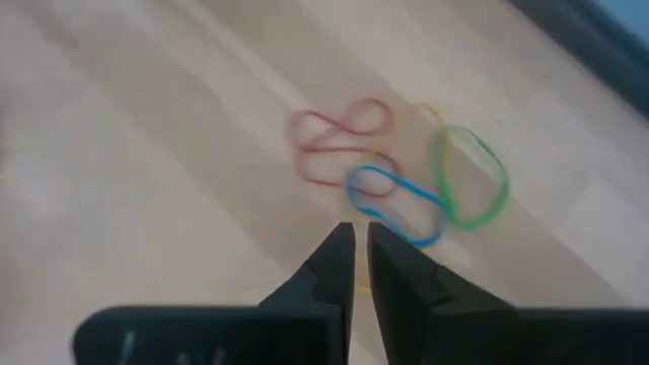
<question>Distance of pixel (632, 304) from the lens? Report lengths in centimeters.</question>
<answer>Maybe 21.9 cm.</answer>
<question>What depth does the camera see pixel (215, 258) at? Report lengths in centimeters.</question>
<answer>It's 22.7 cm away.</answer>
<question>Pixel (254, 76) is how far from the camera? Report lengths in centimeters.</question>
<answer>It's roughly 23.0 cm from the lens.</answer>
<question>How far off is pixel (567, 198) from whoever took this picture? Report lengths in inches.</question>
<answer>8.8 in.</answer>
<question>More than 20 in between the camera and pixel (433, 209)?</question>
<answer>No.</answer>
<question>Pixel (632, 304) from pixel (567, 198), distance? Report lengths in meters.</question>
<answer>~0.082 m</answer>
